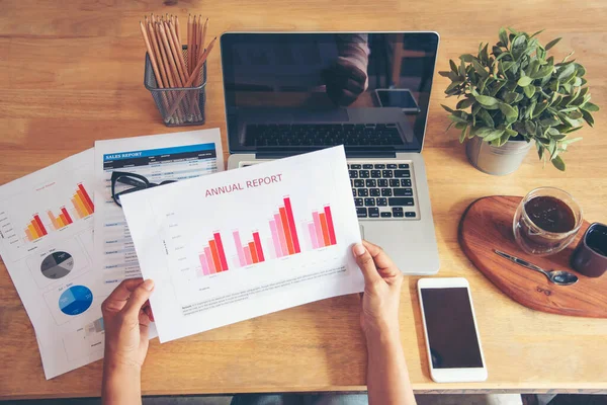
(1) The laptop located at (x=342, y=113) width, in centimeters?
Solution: 35.4 cm
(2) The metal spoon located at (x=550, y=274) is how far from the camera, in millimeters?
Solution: 1014 mm
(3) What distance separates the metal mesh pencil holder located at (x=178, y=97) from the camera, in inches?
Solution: 43.3 in
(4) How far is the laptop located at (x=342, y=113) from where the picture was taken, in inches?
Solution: 42.6 in
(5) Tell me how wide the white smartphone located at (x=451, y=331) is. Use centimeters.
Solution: 7.1 cm
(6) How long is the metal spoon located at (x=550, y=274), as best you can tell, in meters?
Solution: 0.125 m
